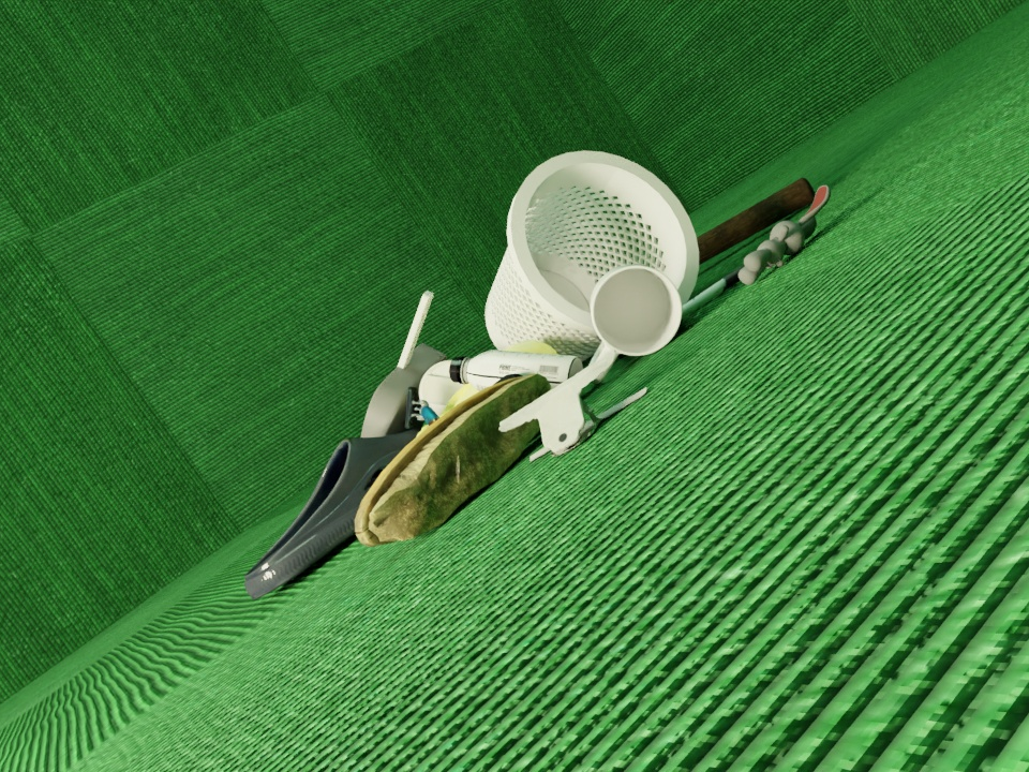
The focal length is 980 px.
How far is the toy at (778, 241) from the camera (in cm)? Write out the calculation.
Edge pixels: (736, 275), (829, 196)
True size ≈ 10.1 cm
Apparent size = sqrt((829 - 736)^2 + (275 - 196)^2) = 122 px
Distance = focal length * true size / apparent size = 980 * 10.1 / 122 = 81.1 cm
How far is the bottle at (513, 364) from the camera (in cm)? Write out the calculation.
Edge pixels: (449, 372), (582, 362)
True size ≈ 11.5 cm
Apparent size = sqrt((582 - 449)^2 + (372 - 362)^2) = 133 px
Distance = focal length * true size / apparent size = 980 * 11.5 / 133 = 84.7 cm
